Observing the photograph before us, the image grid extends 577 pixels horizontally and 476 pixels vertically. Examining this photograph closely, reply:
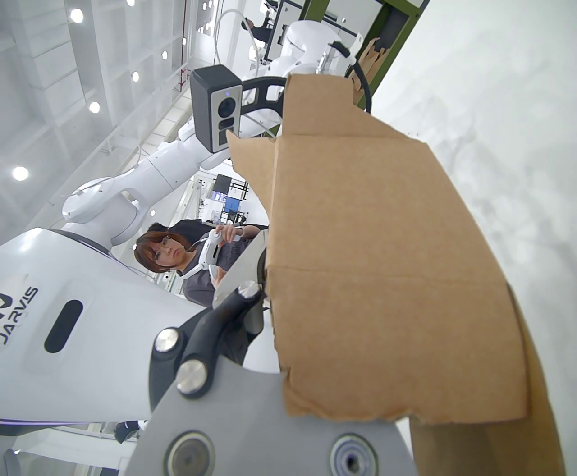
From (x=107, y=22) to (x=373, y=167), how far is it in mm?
5983

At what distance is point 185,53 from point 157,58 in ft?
3.725

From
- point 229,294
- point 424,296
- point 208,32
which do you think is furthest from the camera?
point 208,32

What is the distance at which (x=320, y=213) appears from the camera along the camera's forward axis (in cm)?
7.8

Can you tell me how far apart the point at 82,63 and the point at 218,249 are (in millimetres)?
5359

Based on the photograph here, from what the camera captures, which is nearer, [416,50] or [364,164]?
[364,164]

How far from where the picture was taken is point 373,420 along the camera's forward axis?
0.152 ft

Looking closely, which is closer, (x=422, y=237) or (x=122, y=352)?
(x=422, y=237)

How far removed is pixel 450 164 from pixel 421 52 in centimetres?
23.2

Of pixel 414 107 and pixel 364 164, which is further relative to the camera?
pixel 414 107

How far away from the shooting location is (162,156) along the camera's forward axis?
437mm

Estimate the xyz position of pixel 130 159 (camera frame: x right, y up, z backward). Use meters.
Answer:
(-3.622, 1.547, -4.929)

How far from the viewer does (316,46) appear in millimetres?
236

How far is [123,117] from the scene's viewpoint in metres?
4.607

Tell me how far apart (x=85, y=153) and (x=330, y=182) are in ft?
19.462

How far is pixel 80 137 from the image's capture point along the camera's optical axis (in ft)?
13.071

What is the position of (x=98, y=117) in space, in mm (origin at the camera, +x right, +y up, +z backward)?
(-3834, 2222, -4187)

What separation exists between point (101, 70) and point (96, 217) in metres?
5.377

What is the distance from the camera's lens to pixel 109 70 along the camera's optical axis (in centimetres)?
390.7

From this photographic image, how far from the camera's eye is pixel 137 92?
15.748ft

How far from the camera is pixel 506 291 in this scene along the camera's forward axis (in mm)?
60

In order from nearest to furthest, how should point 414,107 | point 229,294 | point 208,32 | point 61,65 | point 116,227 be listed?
point 229,294, point 414,107, point 116,227, point 61,65, point 208,32

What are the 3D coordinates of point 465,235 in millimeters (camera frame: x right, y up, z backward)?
(66, -4, -73)
